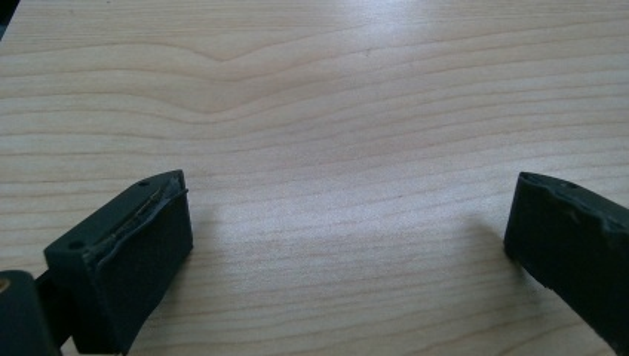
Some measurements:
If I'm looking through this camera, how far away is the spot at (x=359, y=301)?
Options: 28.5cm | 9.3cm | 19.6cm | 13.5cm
9.3cm
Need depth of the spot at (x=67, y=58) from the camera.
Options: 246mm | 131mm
131mm
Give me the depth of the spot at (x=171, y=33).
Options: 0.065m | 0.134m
0.134m
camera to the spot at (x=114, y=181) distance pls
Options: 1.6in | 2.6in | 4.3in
4.3in
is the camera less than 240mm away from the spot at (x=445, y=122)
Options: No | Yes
Yes
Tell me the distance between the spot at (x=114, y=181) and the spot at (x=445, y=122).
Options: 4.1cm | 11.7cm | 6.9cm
11.7cm
